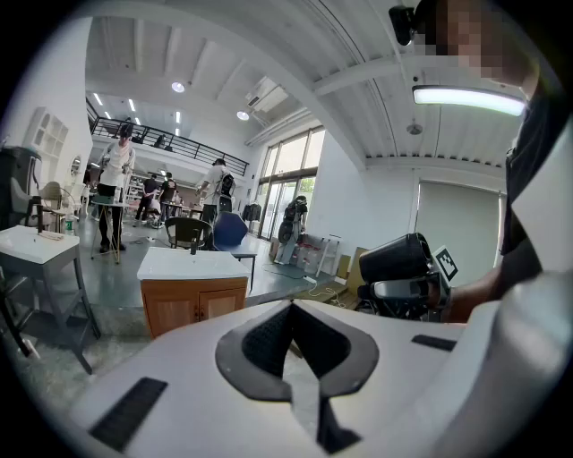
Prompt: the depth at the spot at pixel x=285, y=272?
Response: approx. 235 centimeters

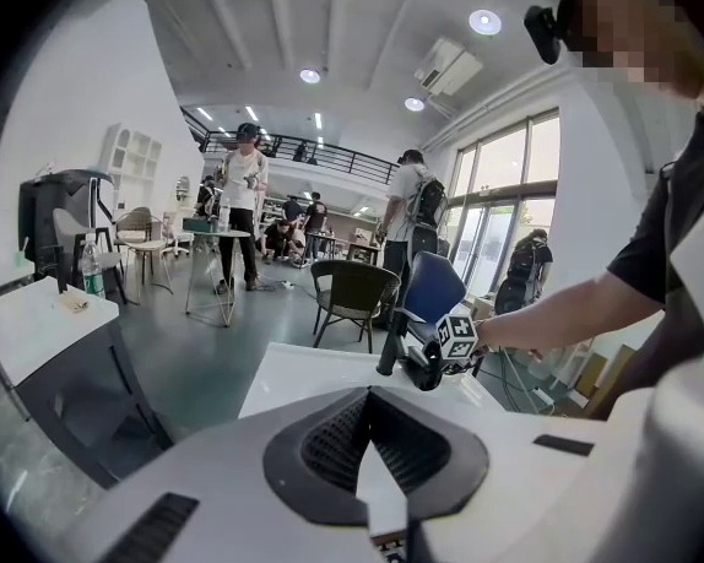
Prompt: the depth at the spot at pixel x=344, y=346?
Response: approx. 140 centimeters

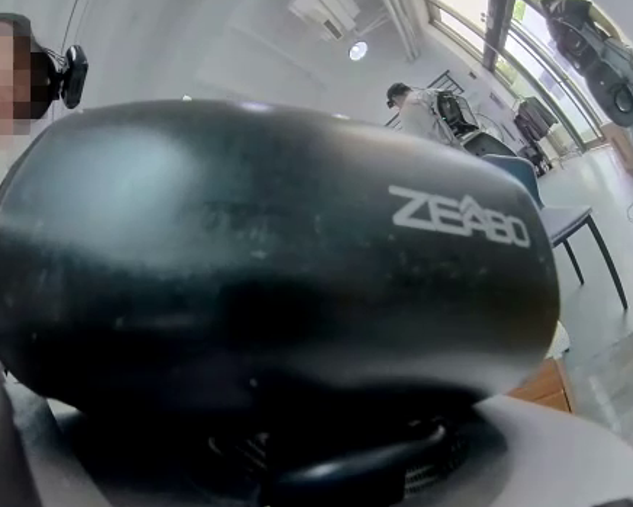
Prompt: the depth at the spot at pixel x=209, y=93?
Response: approx. 432 centimeters

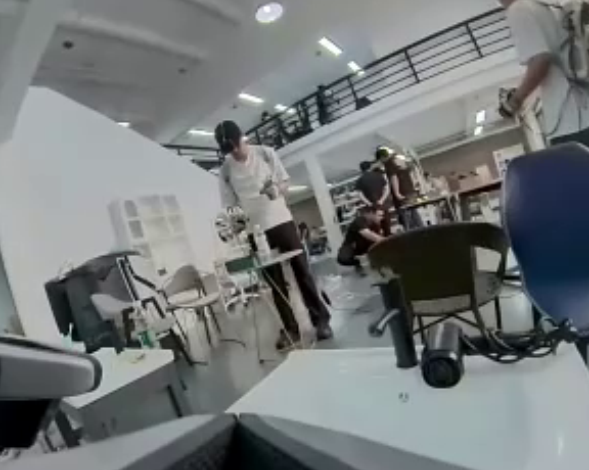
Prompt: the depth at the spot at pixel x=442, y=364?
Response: approx. 45 centimeters

